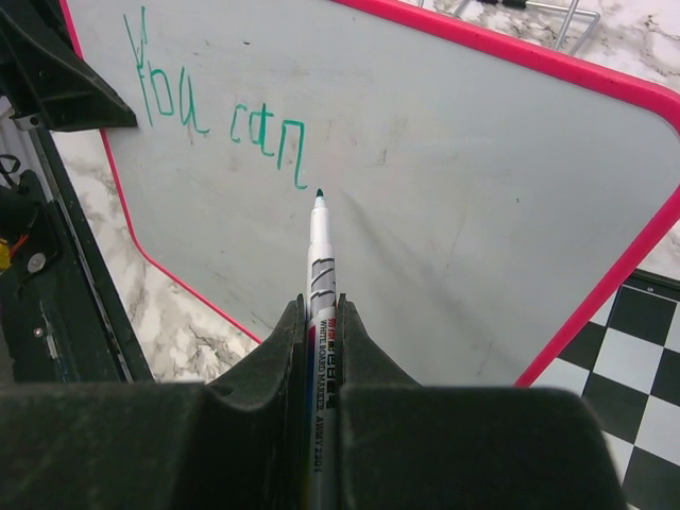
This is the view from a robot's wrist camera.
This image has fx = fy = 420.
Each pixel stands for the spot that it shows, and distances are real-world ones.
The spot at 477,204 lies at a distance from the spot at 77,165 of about 25.4 inches.
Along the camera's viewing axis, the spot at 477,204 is 7.1 inches out.
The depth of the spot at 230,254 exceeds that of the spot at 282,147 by 3.6 inches.
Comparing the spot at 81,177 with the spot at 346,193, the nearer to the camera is the spot at 346,193.
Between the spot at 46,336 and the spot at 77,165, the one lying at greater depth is the spot at 77,165.
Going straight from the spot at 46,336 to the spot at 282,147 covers 18.0 inches.
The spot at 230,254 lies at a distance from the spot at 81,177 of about 16.8 inches.
